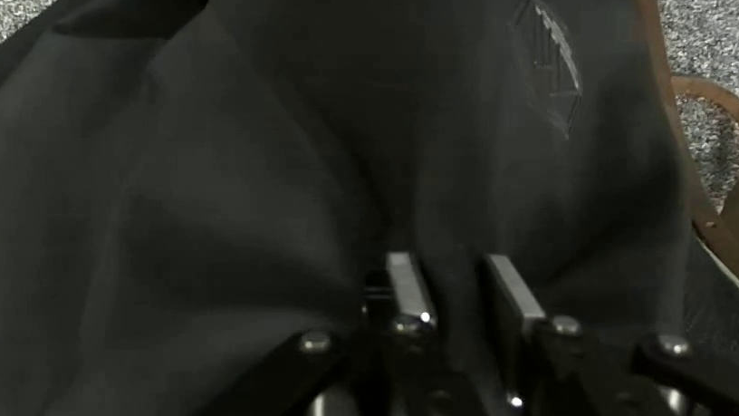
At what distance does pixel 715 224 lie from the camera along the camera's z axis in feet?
2.135

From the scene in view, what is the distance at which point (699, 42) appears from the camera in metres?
0.815

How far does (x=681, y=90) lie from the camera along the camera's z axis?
0.777 metres

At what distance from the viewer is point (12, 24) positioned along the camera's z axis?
0.841 metres
